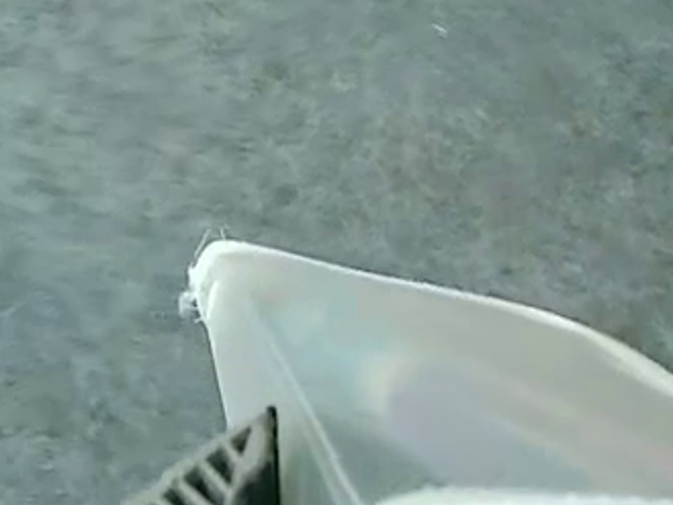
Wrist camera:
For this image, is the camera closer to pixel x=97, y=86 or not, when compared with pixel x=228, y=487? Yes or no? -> No
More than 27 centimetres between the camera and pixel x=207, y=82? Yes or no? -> Yes
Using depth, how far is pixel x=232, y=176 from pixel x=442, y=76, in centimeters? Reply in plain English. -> I get 10.3 centimetres.
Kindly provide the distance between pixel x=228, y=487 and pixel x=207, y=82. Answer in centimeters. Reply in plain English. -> I get 30.4 centimetres.
